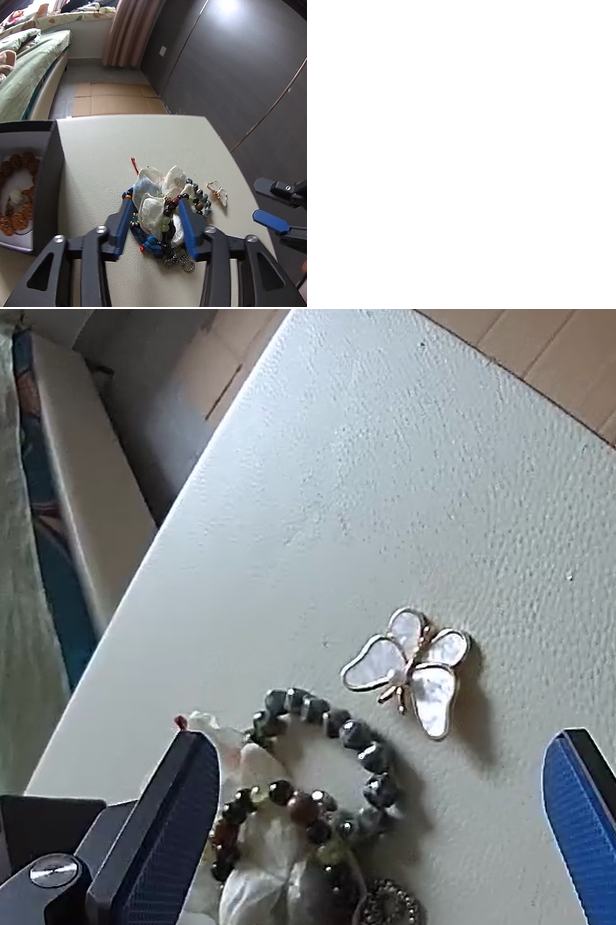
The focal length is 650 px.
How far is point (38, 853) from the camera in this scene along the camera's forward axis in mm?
269

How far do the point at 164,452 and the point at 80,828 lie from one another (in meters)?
1.07

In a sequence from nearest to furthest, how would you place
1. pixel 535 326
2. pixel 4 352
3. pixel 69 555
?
1. pixel 535 326
2. pixel 69 555
3. pixel 4 352

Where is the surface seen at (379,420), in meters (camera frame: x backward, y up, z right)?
(-0.206, 0.065, 0.023)

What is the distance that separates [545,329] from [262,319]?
598 mm

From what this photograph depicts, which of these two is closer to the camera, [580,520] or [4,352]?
[580,520]

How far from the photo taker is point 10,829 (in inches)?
10.53

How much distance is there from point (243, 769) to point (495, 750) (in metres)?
0.08

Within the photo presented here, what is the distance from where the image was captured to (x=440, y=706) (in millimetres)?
170

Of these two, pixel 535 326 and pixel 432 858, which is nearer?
pixel 432 858

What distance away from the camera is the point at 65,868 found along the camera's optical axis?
0.260 feet

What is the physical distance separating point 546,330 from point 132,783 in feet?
2.11

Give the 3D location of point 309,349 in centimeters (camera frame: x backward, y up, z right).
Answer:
(-24.0, 10.5, -0.1)

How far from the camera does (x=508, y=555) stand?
0.17 m

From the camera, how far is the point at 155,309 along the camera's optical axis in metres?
1.43

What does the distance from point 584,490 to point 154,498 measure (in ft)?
3.82

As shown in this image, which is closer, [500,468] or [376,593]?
[500,468]

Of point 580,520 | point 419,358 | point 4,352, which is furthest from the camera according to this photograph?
point 4,352

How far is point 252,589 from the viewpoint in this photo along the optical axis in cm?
24.5

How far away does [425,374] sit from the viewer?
0.19 m

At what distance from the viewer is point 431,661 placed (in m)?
0.18

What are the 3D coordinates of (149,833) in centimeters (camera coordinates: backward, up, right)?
(-8.8, -3.1, -2.3)

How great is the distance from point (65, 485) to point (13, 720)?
498mm
